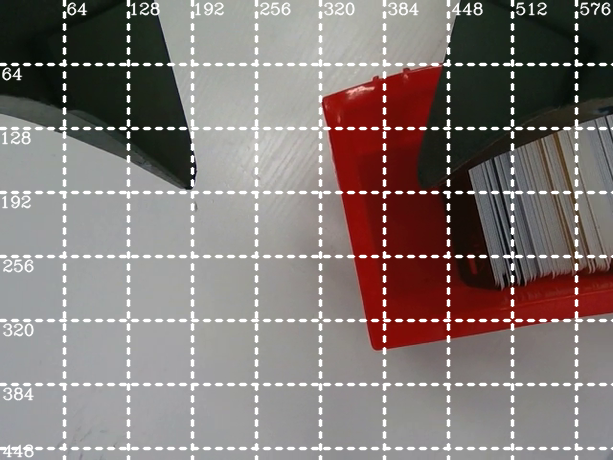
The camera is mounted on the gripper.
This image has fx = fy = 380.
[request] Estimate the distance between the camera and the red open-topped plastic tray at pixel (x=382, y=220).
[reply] The red open-topped plastic tray at pixel (x=382, y=220) appears at a camera distance of 25.0cm.
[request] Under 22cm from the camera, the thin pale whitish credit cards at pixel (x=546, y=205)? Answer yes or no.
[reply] Yes
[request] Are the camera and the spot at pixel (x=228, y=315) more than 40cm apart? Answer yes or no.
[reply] No
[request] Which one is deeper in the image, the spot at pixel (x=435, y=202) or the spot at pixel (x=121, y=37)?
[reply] Ranking the spot at pixel (x=121, y=37) and the spot at pixel (x=435, y=202) by depth, the farther comes out as the spot at pixel (x=435, y=202).
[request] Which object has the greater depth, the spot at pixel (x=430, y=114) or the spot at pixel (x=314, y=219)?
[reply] Between the spot at pixel (x=430, y=114) and the spot at pixel (x=314, y=219), the greater distance from the camera belongs to the spot at pixel (x=314, y=219).
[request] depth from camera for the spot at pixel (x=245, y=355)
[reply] The estimated depth of the spot at pixel (x=245, y=355) from the camera is 25.9cm.
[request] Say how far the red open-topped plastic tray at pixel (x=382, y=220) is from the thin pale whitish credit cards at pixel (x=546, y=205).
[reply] Straight-line distance, the red open-topped plastic tray at pixel (x=382, y=220) to the thin pale whitish credit cards at pixel (x=546, y=205): 9.7cm.
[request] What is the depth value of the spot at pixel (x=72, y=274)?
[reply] Measured from the camera, the spot at pixel (x=72, y=274) is 28.8cm away.
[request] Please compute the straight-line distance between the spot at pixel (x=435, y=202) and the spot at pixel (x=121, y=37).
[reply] A string stretched from the spot at pixel (x=435, y=202) to the spot at pixel (x=121, y=37) would measure 20.5cm.
